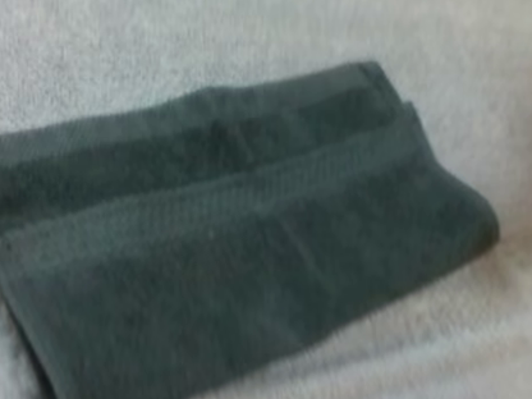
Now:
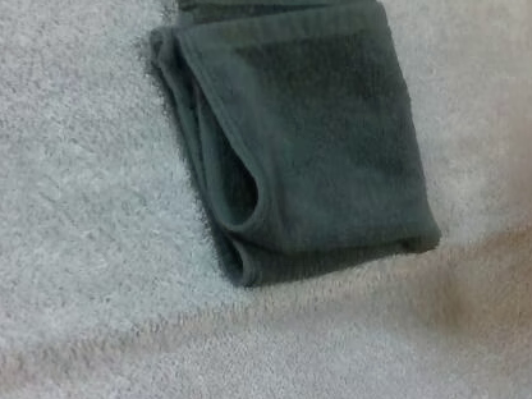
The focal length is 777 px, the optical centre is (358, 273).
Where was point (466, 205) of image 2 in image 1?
[530, 295]
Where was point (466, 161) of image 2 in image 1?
[531, 252]
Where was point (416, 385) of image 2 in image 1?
out of view
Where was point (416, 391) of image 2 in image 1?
out of view
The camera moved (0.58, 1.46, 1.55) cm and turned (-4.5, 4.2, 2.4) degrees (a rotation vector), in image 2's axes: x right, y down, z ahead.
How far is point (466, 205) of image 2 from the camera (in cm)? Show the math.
In image 1: (530, 295)
Lens distortion: small
Without the rotation = (530, 295) rotated by (4.5, -4.2, -2.4) degrees = (471, 228)
Parallax in y = 228 - 205 = 23 px
Pixels from centre = 228 - 273 = -45 px
Depth = (focal length * move down - pixels from centre * move ahead) / parallax = (777 * 1.46 - (-45) * 1.55) / 23 = (1134.42 - (-69.75)) / 23 = 1204.17 / 23 = 52.4 cm
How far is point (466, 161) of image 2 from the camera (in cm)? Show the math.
In image 1: (531, 252)
Lens distortion: small
Without the rotation = (531, 252) rotated by (4.5, -4.2, -2.4) degrees = (471, 185)
Parallax in y = 185 - 161 = 24 px
Pixels from centre = 185 - 273 = -88 px
Depth = (focal length * move down - pixels from centre * move ahead) / parallax = (777 * 1.46 - (-88) * 1.55) / 24 = (1134.42 - (-136.4)) / 24 = 1270.82 / 24 = 53.0 cm
